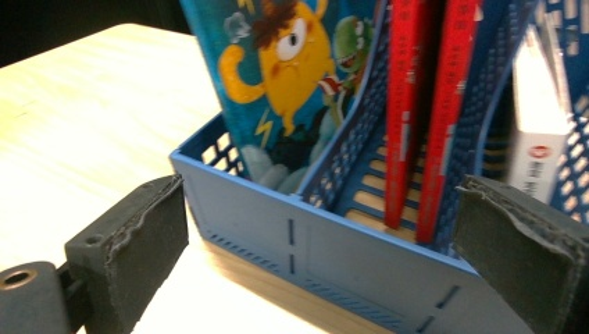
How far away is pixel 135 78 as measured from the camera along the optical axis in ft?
1.452

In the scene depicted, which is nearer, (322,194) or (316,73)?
(322,194)

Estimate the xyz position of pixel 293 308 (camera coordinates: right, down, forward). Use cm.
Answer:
(0.0, 9.6, 20.4)

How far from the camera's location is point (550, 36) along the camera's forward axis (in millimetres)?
191

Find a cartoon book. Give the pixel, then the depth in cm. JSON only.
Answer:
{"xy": [292, 77], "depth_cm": 21.9}

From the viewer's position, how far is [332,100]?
26.9 cm

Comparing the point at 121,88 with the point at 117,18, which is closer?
the point at 121,88

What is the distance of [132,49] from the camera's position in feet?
1.706

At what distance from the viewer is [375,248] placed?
0.467ft

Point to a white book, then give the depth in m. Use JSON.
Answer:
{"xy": [539, 118], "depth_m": 0.131}

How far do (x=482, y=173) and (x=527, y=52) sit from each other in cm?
13.2

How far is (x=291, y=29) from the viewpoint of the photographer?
20.7cm

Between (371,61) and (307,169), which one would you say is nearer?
(371,61)

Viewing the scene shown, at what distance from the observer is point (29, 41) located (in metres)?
1.243

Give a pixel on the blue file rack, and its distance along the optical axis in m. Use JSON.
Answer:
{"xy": [313, 244], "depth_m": 0.167}

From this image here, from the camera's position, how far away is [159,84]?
430 mm

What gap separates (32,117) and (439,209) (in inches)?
18.31

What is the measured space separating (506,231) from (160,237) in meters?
0.083

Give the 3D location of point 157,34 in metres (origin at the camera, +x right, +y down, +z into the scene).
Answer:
(-0.259, -0.252, 0.571)

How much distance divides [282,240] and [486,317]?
0.355 feet
